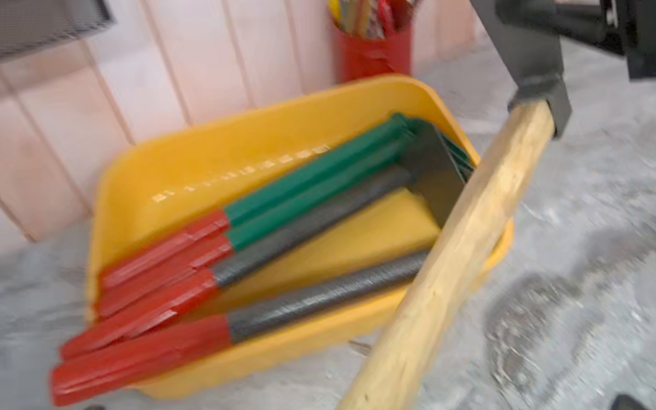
- Camera distance of the spot at (260,293)? In mm, please. Roughly is fine. Tell me briefly.
- Close to 475 millimeters.
- Work out how far the wooden handle at (429,283) is from the camera's viewpoint. In mm, please. Roughly is fine. Answer in a sentence.
- The wooden handle at (429,283) sits about 233 millimeters away.
- How far is the spot at (612,299) from where the picture was taken? In mm, please. Roughly is fine. Answer in a sentence.
- The spot at (612,299) sits about 435 millimeters away.
- Distance from camera: which is greater, the spot at (50,88) or the spot at (555,29)? Tell me briefly.
- Looks like the spot at (50,88).
- How far is it from the wooden handle at (429,283) over to the spot at (50,88)? In mm, please. Roughly is fine. Tell me briefly.
- approx 424 millimeters
- Please tell me the depth of the spot at (332,137) as seen from the camera. In mm, please. Roughly is fine. Tell me briefly.
- About 539 millimeters from the camera.
- what's the real distance the spot at (227,89) to the spot at (332,137)
In mm, please. Roughly is fine. Tell me briefly.
- Straight line: 139 millimeters.
